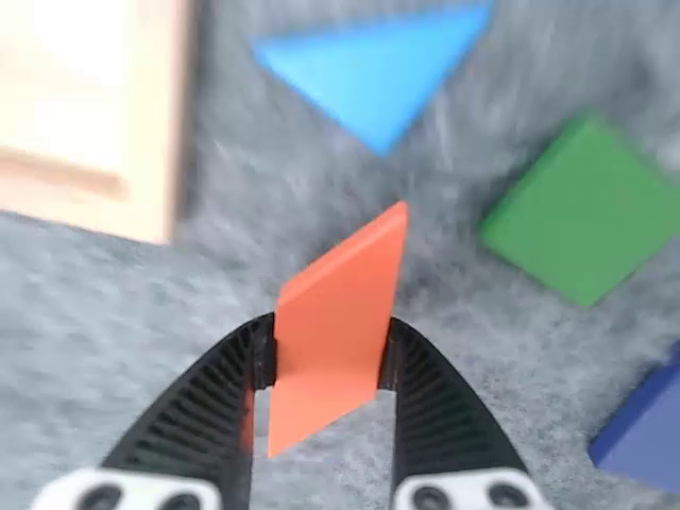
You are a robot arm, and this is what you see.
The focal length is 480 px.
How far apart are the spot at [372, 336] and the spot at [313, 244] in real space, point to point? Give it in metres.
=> 0.029 m
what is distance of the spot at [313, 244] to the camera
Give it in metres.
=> 0.126 m
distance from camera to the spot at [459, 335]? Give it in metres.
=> 0.137 m
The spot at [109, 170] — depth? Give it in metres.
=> 0.116 m
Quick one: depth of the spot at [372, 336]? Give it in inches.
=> 4.6 in
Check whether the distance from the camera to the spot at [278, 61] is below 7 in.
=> yes
